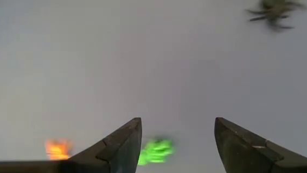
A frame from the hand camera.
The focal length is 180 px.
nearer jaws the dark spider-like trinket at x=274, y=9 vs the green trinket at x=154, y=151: the green trinket
